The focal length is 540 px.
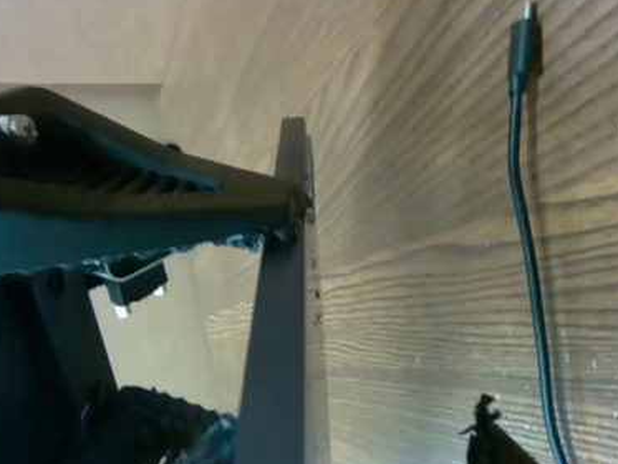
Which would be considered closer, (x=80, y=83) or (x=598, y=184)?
(x=598, y=184)

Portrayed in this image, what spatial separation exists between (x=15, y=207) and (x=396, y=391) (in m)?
0.290

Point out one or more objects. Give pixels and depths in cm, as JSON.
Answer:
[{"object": "charger", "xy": [516, 153], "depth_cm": 20.9}]

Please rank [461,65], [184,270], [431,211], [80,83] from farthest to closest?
1. [184,270]
2. [80,83]
3. [431,211]
4. [461,65]

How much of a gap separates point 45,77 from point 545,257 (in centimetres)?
80.7

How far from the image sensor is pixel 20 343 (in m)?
0.147

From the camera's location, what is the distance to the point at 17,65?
78.1 centimetres

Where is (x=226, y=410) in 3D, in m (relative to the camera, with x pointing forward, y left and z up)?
(0.842, 0.126, -0.276)

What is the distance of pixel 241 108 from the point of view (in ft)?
1.773

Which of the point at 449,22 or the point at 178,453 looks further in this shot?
the point at 449,22

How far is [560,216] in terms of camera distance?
19.8 centimetres

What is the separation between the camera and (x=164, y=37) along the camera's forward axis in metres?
0.763

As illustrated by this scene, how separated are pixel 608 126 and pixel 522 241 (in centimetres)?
5.7

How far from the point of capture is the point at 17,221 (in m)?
0.091

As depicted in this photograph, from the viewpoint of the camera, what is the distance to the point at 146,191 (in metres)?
0.115

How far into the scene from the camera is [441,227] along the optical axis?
0.269 m

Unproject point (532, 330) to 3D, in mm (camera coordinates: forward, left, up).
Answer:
(221, -96, -42)
